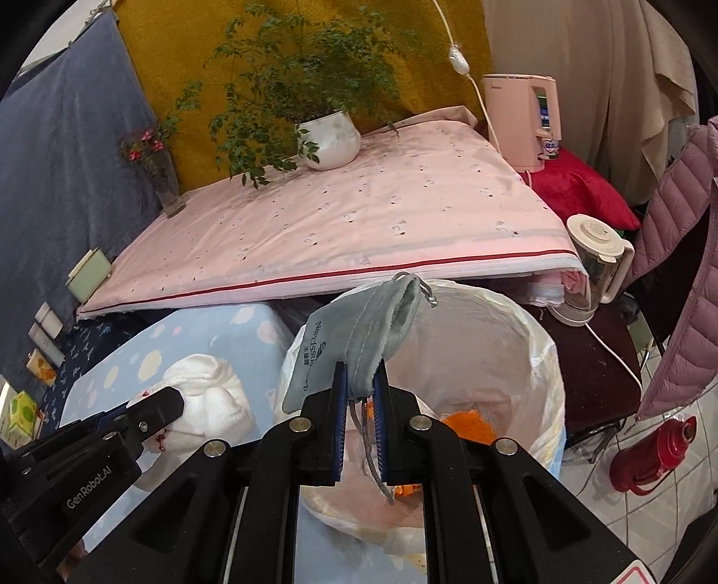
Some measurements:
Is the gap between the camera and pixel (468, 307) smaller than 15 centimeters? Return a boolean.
False
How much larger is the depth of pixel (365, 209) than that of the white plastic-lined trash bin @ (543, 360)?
22.5 centimeters
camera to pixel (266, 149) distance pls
56.2 centimeters
